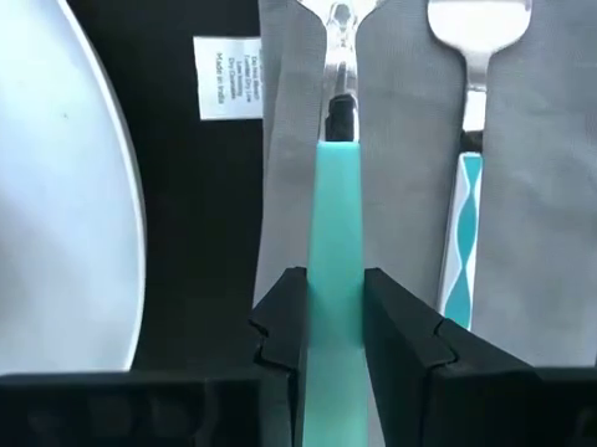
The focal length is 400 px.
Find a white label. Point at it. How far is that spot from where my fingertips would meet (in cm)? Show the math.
Where the fingertips would meet: at (343, 290), depth ≈ 10.9 cm
White label: at (226, 55), depth ≈ 13.1 cm
Forward = object depth - fingertip depth = 13.1 - 10.9 = 2.2 cm
Right of the fingertips ≈ -3.6 cm
Down from the fingertips ≈ -7.3 cm
Straight-line distance = sqrt(forward^2 + right^2 + down^2) = sqrt(2.2^2 + (-3.6)^2 + (-7.3)^2) = 8.4 cm
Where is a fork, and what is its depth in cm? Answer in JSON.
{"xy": [478, 25], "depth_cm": 12.1}
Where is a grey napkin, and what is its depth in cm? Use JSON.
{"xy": [595, 81], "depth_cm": 12.3}
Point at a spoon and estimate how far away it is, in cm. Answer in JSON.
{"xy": [335, 384], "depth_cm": 10.1}
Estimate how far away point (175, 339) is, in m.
0.17
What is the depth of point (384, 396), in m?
0.08
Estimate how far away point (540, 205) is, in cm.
13.5
